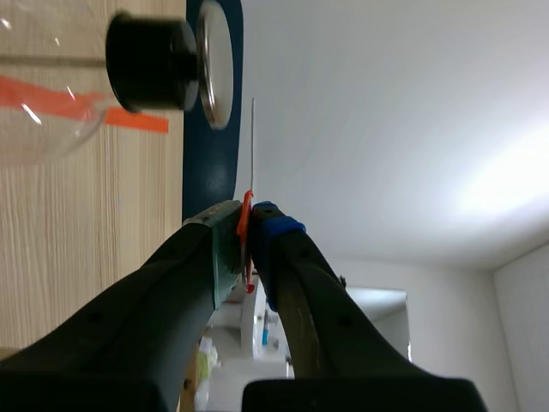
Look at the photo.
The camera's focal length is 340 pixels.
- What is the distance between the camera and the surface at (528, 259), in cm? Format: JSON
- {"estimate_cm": 222.9}
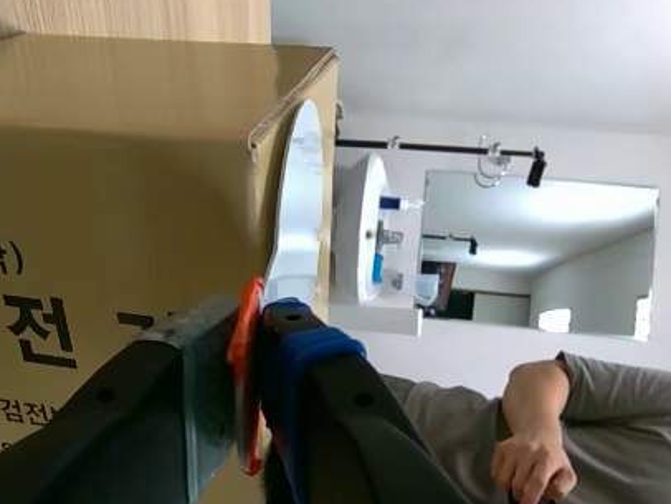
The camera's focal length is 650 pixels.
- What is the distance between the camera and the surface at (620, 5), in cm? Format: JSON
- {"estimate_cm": 177.4}
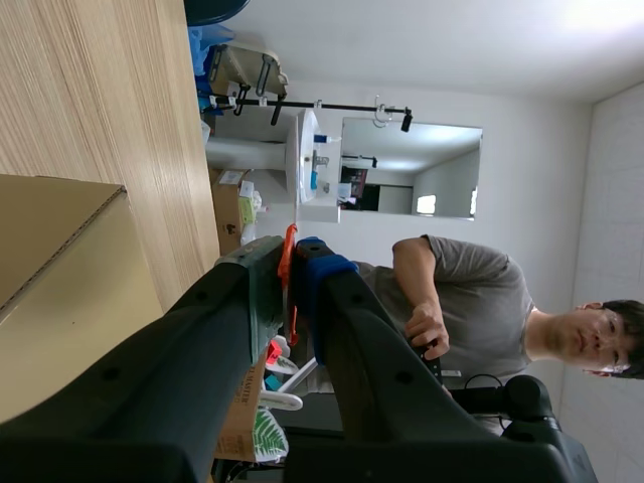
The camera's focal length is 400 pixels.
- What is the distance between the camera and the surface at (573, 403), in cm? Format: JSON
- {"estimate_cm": 250.7}
